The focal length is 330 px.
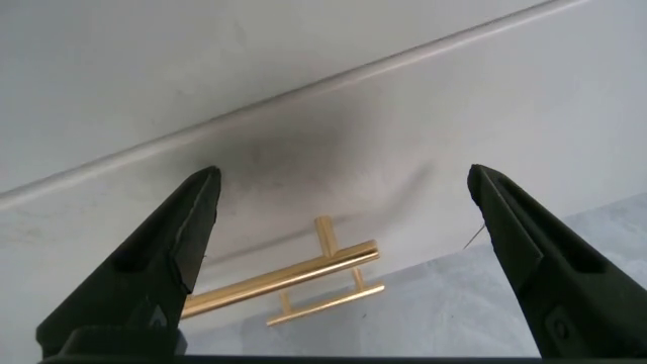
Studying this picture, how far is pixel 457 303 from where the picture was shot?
59.3 centimetres

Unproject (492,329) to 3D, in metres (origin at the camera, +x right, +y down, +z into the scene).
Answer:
(0.293, 0.251, 0.566)

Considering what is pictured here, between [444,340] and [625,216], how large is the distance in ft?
1.277

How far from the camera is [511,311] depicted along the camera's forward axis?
22.47 inches

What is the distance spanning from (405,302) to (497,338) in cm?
15.8

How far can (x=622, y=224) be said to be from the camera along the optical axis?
0.585 m

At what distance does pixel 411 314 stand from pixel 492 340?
13.5 cm

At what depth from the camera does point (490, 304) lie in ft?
1.907

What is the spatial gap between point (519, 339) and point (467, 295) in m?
0.099

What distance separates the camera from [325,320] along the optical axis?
638 millimetres

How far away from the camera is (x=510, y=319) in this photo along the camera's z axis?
1.859ft

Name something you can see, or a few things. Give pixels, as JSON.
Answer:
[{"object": "gold handle", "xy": [281, 284]}]

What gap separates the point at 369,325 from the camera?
2.020 feet

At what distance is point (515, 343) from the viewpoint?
551 millimetres

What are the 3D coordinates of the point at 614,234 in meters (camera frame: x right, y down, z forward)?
(0.516, 0.090, 0.583)
